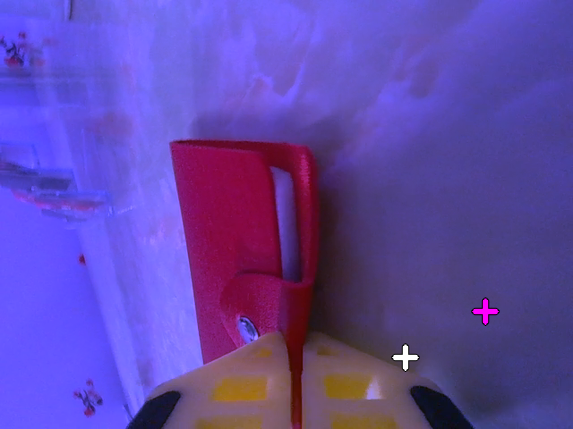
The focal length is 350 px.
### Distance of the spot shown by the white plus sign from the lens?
77 millimetres.

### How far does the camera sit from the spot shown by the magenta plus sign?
60 millimetres.

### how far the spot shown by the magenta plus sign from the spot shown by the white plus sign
24 millimetres.

